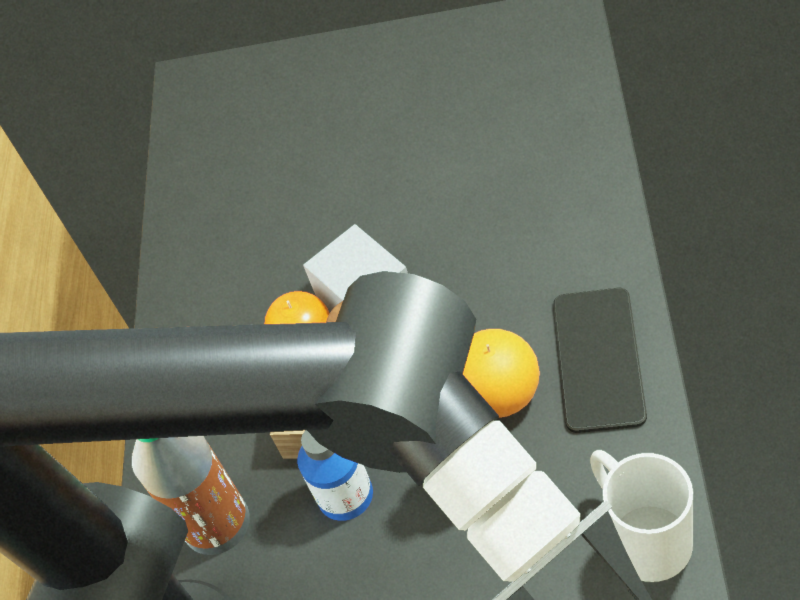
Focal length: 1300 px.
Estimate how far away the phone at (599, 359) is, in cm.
124.9
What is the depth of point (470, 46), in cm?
153.4
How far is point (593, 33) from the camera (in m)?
1.509
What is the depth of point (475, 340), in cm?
120.8
